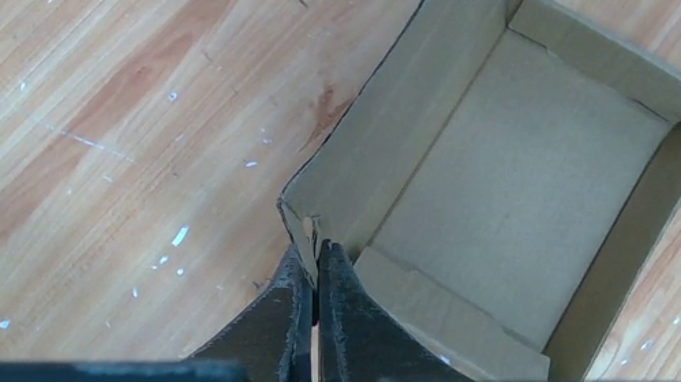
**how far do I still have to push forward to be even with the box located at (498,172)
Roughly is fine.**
about 7cm

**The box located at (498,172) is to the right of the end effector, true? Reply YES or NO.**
YES

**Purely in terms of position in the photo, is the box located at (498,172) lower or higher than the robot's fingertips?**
higher

